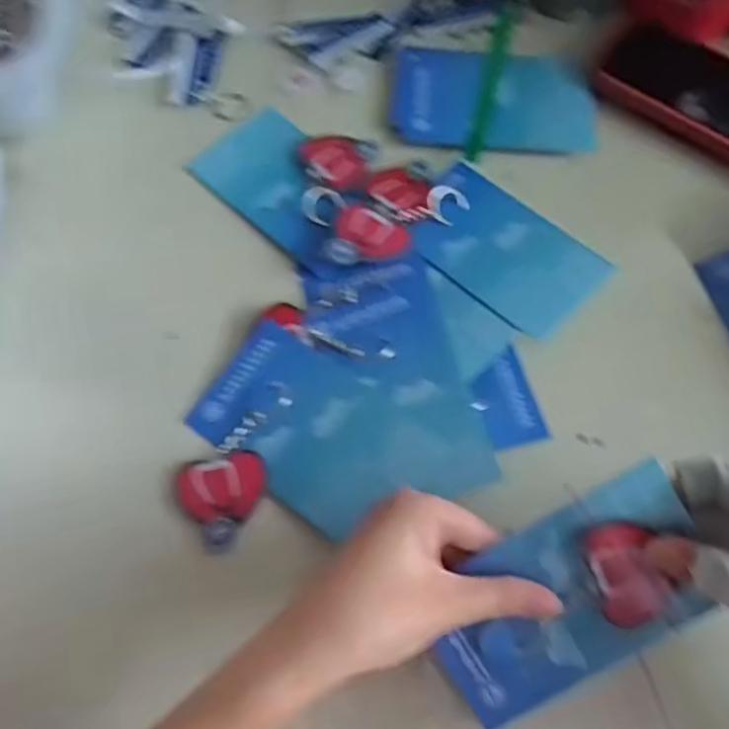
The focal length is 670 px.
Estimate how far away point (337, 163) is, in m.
0.47
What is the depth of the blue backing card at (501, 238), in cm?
43.7
